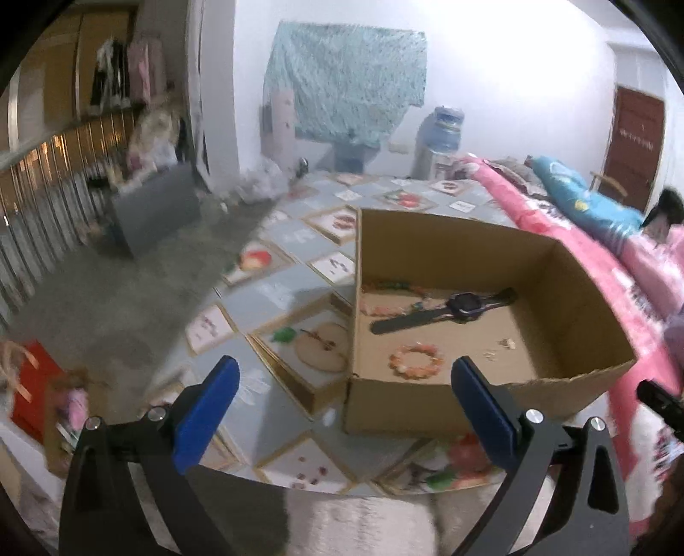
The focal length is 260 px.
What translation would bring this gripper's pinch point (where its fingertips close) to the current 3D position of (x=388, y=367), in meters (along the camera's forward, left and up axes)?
(0.143, -0.050, -0.050)

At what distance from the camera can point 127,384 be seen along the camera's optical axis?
0.649m

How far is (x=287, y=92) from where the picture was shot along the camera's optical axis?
1645 mm

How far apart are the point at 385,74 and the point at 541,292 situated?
214.8 cm

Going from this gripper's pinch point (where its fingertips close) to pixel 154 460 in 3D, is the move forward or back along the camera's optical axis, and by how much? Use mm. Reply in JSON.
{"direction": "back", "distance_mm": 87}

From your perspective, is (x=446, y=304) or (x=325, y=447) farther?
(x=446, y=304)

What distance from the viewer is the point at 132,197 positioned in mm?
1025

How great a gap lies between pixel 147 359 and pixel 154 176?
104.7 cm

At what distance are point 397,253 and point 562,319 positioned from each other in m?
0.259

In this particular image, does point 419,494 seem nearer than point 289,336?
Yes

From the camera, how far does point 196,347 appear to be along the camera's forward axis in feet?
0.897

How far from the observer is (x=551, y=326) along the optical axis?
294 mm

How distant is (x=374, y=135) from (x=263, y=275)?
6.821 ft

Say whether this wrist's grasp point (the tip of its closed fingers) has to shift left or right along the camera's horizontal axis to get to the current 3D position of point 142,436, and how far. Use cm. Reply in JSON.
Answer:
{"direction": "left", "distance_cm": 5.6}

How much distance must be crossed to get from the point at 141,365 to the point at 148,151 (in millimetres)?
1446

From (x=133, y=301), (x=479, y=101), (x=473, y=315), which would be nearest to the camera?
(x=473, y=315)

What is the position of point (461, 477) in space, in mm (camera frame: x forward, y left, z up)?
(178, -110, -175)

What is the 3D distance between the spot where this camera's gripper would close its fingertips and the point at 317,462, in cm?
13.4

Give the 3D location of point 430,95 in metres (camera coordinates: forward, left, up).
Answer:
(1.655, -0.728, 1.595)

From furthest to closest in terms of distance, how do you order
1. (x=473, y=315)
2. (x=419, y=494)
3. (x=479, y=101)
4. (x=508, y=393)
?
1. (x=479, y=101)
2. (x=473, y=315)
3. (x=419, y=494)
4. (x=508, y=393)

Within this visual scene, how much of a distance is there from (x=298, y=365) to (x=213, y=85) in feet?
6.460

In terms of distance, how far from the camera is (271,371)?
0.857 feet

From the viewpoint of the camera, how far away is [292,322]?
12.32 inches

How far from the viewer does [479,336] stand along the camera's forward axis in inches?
11.93

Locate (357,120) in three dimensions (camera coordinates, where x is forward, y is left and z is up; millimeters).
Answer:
(1888, -124, 1405)

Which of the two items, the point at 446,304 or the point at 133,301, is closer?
the point at 446,304

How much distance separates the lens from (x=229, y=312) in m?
0.318
